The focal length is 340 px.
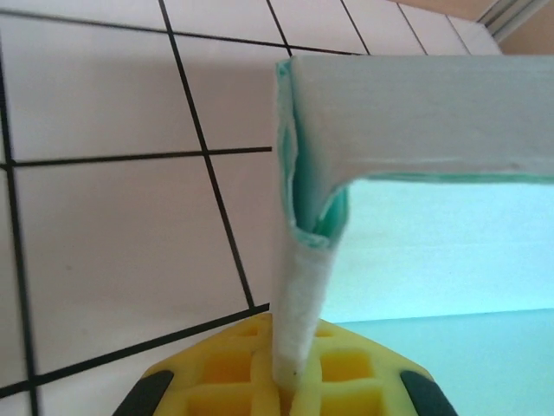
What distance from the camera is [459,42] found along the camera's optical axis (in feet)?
1.483

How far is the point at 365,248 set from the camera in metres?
0.100

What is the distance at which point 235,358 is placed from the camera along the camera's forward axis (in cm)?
7.2

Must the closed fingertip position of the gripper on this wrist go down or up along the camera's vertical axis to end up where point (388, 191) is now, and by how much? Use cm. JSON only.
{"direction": "up", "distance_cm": 3.9}

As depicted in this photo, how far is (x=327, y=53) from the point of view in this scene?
31.4cm

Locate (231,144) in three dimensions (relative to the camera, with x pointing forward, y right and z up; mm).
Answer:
(226, -29, 43)

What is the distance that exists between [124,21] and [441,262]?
24.4cm

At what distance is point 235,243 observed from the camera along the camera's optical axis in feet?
0.650

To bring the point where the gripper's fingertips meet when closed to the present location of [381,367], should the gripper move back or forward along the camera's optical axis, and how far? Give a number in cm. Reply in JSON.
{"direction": "back", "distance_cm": 2.9}

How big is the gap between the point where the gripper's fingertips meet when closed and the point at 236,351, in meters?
0.024

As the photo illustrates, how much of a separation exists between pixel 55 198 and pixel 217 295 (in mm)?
94

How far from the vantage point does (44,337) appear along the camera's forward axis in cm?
14.3

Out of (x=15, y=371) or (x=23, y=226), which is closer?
(x=15, y=371)

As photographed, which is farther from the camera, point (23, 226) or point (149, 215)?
point (149, 215)

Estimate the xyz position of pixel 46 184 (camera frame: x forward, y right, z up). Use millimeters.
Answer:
(168, -113, 13)

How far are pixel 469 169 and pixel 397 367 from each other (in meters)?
0.039

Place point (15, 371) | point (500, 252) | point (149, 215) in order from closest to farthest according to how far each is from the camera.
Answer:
point (500, 252) → point (15, 371) → point (149, 215)

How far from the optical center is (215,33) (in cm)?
26.1

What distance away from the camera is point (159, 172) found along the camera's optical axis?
0.196m

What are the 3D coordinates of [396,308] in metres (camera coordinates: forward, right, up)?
(0.126, 0.045, -0.036)

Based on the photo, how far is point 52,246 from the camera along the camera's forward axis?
15.8 cm

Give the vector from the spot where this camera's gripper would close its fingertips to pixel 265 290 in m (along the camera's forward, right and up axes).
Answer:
(0.100, -0.007, -0.011)

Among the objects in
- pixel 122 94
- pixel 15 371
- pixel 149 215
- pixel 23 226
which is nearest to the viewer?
pixel 15 371

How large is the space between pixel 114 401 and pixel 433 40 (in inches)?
18.92

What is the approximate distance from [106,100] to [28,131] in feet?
0.145

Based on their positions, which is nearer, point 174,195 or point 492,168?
point 492,168

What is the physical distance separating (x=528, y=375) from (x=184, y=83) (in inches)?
9.37
